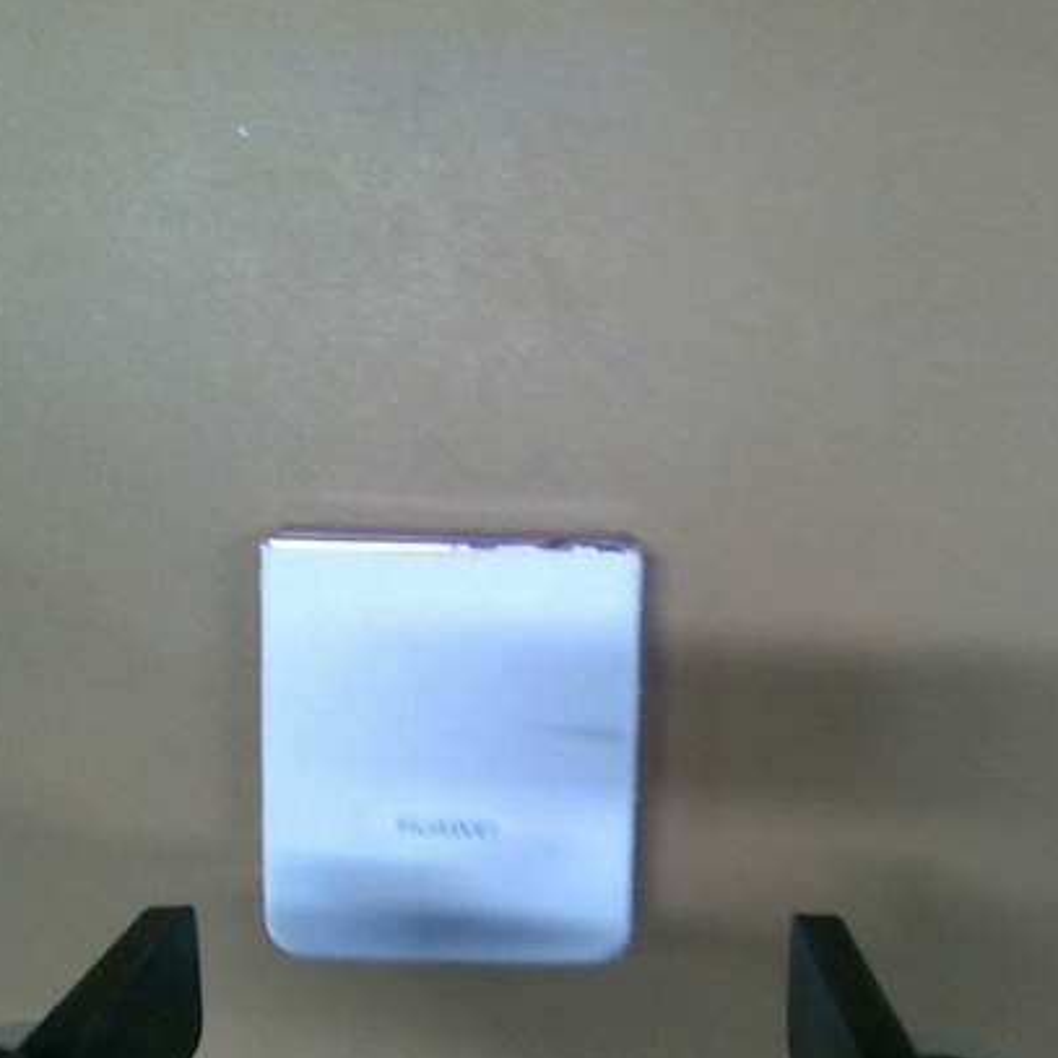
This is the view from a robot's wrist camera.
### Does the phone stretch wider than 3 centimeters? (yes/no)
Yes.

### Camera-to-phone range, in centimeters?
19.8 centimeters.

